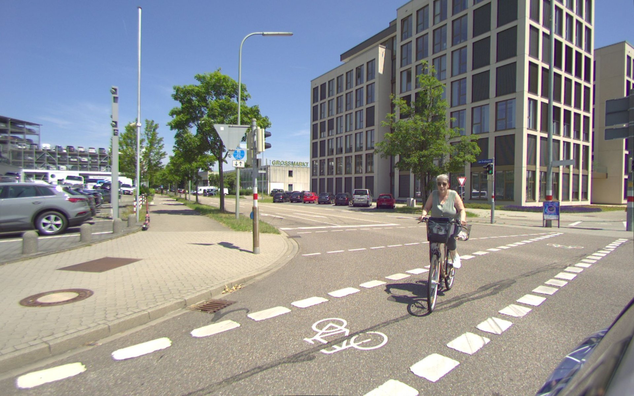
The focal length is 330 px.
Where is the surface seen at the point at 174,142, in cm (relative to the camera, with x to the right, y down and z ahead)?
(-747, -271, 1775)

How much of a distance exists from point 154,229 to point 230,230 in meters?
2.58

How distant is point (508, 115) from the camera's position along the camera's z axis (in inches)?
1521

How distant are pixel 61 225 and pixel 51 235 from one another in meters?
0.37

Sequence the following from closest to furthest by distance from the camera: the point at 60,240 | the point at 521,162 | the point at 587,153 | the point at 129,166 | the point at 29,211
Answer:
the point at 60,240 < the point at 29,211 < the point at 129,166 < the point at 521,162 < the point at 587,153

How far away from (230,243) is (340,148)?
5017 centimetres

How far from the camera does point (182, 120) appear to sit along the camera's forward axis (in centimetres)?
1722

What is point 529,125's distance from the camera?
32.4 meters

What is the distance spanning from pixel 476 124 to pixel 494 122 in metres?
3.09

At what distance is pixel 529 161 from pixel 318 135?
125ft

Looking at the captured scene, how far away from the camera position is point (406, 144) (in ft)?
90.5

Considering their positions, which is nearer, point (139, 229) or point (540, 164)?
point (139, 229)

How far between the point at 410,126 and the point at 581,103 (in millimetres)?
27428

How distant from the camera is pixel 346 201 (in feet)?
124

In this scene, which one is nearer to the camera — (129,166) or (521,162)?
(129,166)

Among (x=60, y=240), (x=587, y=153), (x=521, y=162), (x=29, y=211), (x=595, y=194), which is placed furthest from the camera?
(x=595, y=194)

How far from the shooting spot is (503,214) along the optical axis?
2472 cm

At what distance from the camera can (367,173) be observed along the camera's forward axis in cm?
5168

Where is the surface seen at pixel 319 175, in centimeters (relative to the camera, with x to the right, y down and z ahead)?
(135, -355, 6332)

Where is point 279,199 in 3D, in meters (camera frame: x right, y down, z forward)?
(-4.85, 0.66, 47.16)

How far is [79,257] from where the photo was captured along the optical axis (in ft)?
22.4

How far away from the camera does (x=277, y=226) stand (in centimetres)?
1411
